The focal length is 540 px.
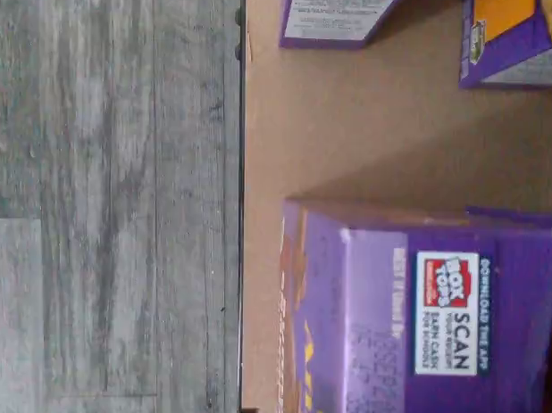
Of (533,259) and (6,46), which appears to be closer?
(533,259)

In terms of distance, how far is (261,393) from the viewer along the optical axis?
313mm

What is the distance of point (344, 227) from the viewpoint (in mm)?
113

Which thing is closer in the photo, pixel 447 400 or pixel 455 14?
pixel 447 400

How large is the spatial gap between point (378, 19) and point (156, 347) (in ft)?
0.855

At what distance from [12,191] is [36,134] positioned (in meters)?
0.042

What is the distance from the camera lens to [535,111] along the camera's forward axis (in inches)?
12.25

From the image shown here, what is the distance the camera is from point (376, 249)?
108 mm

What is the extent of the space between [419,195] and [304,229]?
0.495 feet

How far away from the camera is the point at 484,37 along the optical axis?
0.274 m

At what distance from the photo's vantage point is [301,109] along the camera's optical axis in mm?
307

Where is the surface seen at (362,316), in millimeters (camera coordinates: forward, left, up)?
(108, -17, -22)

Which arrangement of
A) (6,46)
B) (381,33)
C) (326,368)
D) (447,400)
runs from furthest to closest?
(6,46) → (381,33) → (326,368) → (447,400)

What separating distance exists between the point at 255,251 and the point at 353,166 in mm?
75

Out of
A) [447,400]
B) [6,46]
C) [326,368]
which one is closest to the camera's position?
[447,400]

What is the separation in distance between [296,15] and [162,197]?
0.573 feet

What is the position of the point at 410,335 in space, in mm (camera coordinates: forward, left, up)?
(107, -27, -26)

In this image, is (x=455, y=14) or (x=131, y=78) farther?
(x=131, y=78)

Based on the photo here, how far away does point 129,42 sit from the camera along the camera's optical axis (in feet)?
1.207

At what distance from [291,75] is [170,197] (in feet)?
0.415

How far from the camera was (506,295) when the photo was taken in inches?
4.26

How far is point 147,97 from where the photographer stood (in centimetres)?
37.0

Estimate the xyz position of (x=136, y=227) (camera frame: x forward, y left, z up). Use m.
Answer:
(0.374, 0.096, -0.014)
